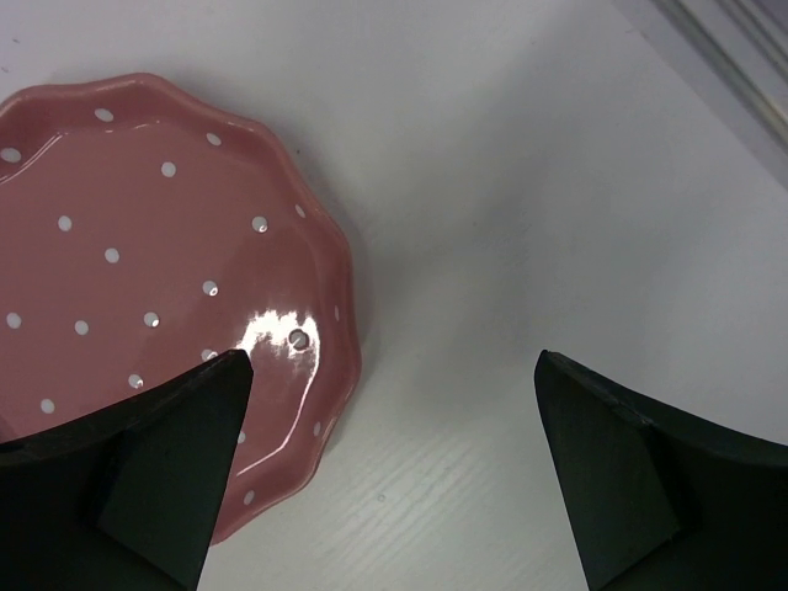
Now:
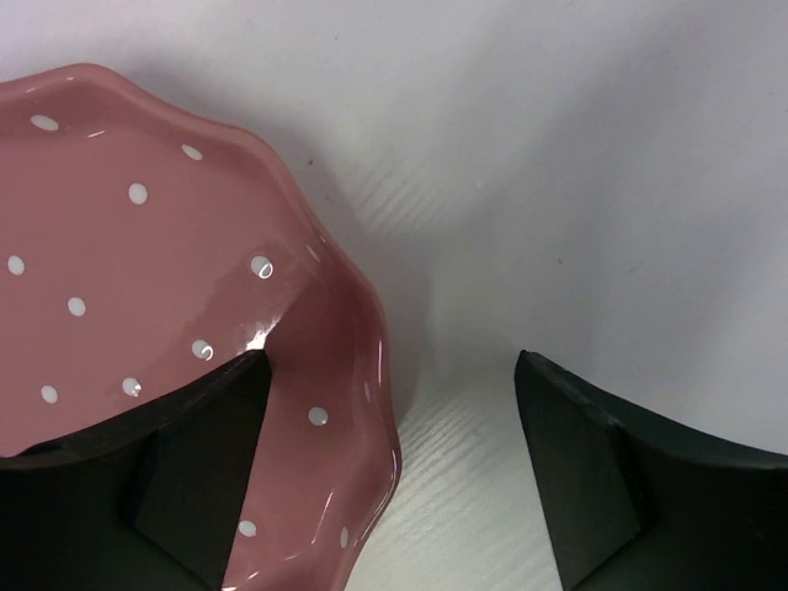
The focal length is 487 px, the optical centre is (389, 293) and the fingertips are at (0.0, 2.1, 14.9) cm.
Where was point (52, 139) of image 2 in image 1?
[107, 127]
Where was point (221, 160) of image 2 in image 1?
[236, 147]
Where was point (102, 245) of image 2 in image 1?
[136, 209]
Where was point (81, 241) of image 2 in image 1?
[120, 206]
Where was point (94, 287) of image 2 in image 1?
[126, 241]
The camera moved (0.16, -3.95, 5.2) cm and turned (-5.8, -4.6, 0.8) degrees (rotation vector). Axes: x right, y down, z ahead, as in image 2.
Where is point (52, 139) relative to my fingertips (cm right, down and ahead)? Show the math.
Same point in image 1: (107, 127)
Lens distortion: small
Corrected for the turn = (107, 127) rotated by (5.8, 4.6, -0.8) degrees = (145, 82)
Shift in x = 145 - 52 = 93 px
Pixels from centre = 145 - 389 = -244 px
Depth = (focal length · move right - pixels from centre · move ahead) / shift = (487 · 0.16 - (-244) · 5.2) / 93 = (77.92 - (-1268.8)) / 93 = 1346.72 / 93 = 14.5 cm
Right of the camera ≈ -10.2 cm
Down from the camera ≈ -4.6 cm
From the fingertips = (right, down, depth) - fingertips = (-10.2, -4.6, 14.5) - (0.0, 2.1, 14.9) = (-10.2, -6.7, -0.4) cm
Is that point where the fingertips would close? no
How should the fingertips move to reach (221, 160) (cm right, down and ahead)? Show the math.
Same point in image 1: (236, 147)
Lens distortion: small
Corrected for the turn = (236, 147) rotated by (5.8, 4.6, -0.8) degrees = (271, 97)
Shift in y = 97 - 160 = -63 px
Pixels from centre = 97 - 293 = -196 px
Depth = (focal length · move down - pixels from centre · move ahead) / shift = (487 · (-3.95) - (-196) · 5.2) / (-63) = (-1923.65 - (-1019.2)) / (-63) = -904.45 / (-63) = 14.4 cm
Right of the camera = (x - centre x) · depth / focal length = (221 - 389) · 14.4 / 487 = -5.0 cm
Down from the camera = (y - centre y) · depth / focal length = (160 - 293) · 14.4 / 487 = -3.9 cm
From the fingertips = (right, down, depth) - fingertips = (-5.0, -3.9, 14.4) - (0.0, 2.1, 14.9) = (-5.0, -6.0, -0.5) cm
Is that point where the fingertips would close? no
